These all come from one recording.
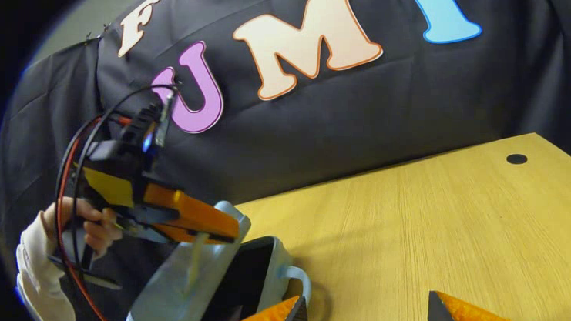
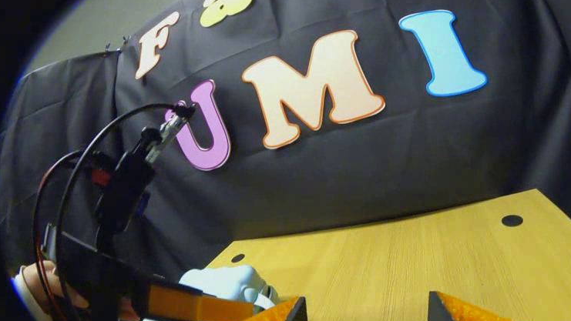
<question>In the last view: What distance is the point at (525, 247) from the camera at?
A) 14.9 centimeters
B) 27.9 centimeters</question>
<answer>B) 27.9 centimeters</answer>
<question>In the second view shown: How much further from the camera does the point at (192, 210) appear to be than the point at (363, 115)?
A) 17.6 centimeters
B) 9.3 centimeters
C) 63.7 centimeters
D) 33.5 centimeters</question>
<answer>D) 33.5 centimeters</answer>
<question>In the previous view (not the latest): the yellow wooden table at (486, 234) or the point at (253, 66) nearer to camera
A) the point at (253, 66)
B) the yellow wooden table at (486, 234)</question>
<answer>B) the yellow wooden table at (486, 234)</answer>
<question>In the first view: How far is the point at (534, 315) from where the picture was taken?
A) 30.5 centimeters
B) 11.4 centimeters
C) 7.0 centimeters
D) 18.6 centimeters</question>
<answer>B) 11.4 centimeters</answer>
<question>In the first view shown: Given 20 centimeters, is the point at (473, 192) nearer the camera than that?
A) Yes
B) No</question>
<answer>B) No</answer>
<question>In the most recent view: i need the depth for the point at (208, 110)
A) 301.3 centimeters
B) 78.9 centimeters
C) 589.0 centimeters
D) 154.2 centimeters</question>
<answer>B) 78.9 centimeters</answer>
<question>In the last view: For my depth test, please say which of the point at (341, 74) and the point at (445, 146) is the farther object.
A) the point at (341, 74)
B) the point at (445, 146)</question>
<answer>A) the point at (341, 74)</answer>
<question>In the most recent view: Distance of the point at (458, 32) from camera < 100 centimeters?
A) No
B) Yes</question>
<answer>B) Yes</answer>
